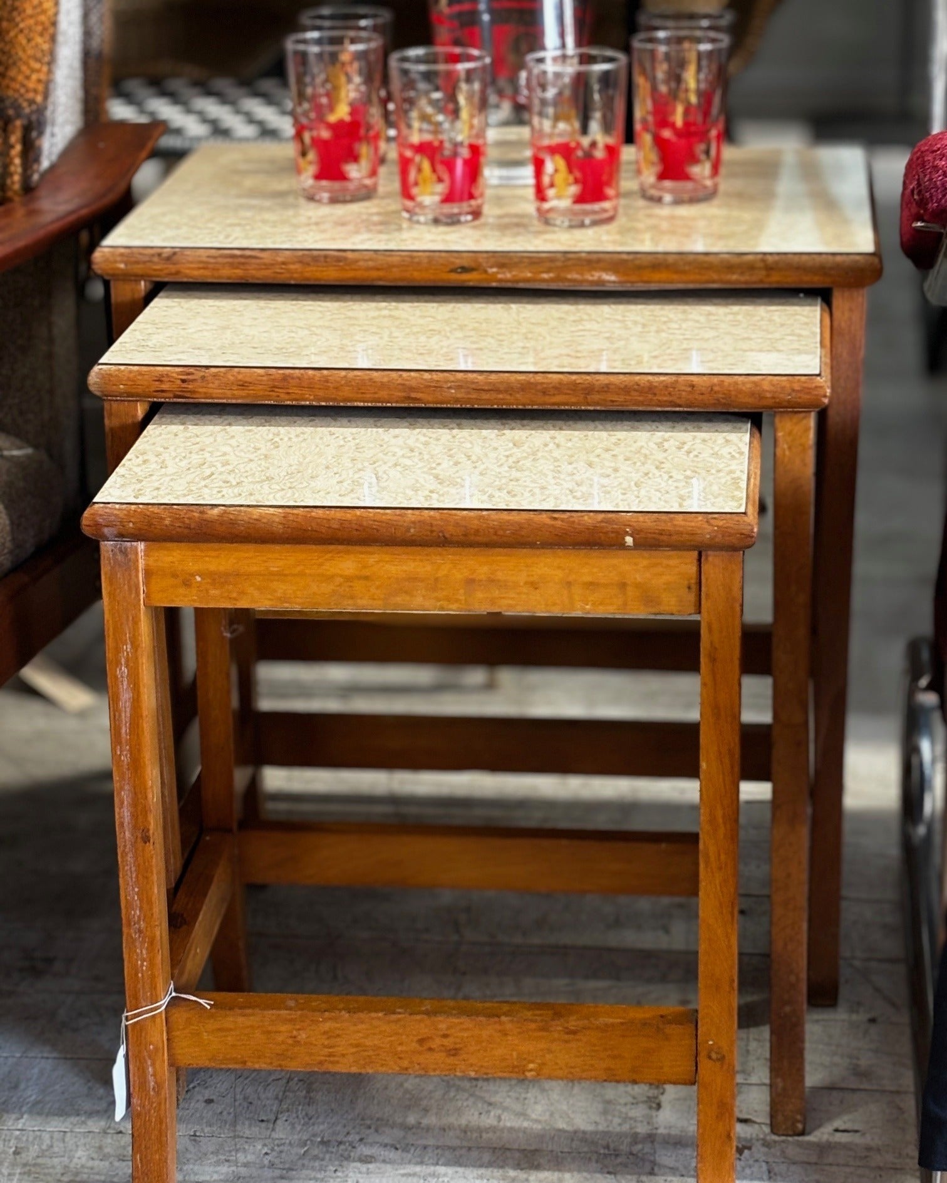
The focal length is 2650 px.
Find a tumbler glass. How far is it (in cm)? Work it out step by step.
Pixel: (577, 134)
Endpoints: (577, 51), (577, 224)
Size in the image = 224 - 51 = 173 px
True size: about 11.4 cm
Distance from the camera = focal length * true size / size in the image = 2650 * 11.4 / 173 = 174.6 cm
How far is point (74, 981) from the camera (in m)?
1.933
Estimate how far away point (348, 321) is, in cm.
168.5
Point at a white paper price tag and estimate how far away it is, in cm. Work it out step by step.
Pixel: (119, 1080)
Endpoints: (119, 1120), (123, 1027)
Size in the image = sqrt((123 - 119)^2 + (1120 - 1027)^2) = 93 px
True size: about 5.9 cm
Distance from the camera = focal length * true size / size in the image = 2650 * 5.9 / 93 = 168.1 cm
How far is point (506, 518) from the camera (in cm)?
148.2
